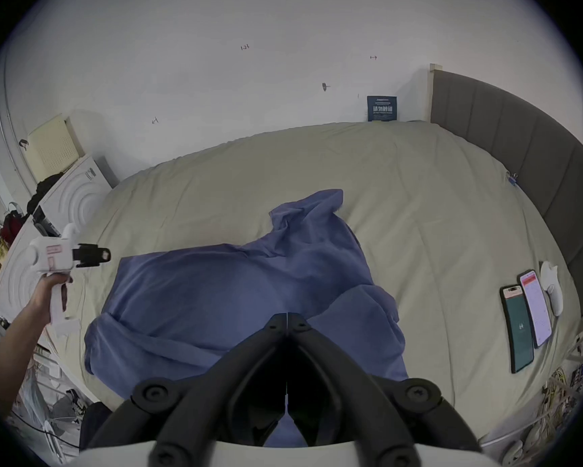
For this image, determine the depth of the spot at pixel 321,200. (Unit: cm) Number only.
36.8
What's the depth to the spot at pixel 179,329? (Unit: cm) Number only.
26.2
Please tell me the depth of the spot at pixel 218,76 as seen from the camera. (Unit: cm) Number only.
69.8
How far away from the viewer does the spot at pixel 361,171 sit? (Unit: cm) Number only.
47.5
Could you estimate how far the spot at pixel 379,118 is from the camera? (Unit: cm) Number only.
86.1
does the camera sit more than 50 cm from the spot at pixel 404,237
no
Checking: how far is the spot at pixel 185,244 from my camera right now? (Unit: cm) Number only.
39.8
